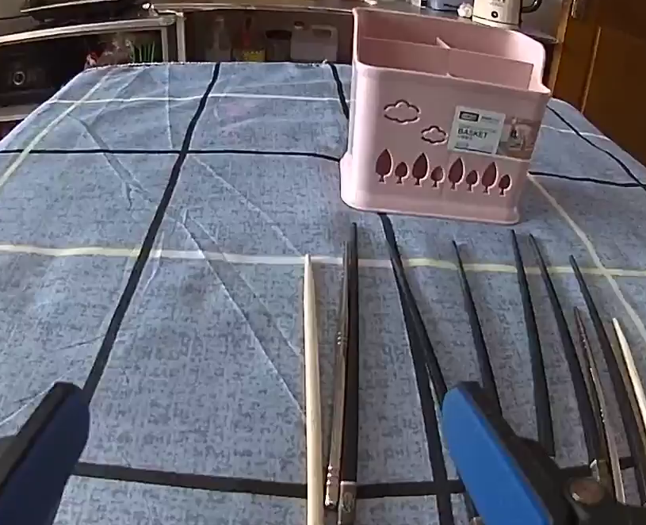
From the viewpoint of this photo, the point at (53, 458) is 7.9 cm away.
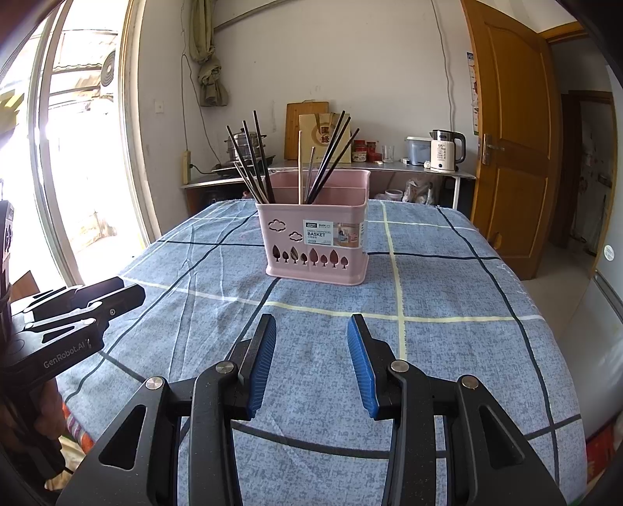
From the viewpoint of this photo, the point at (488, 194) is 107.6 cm away.
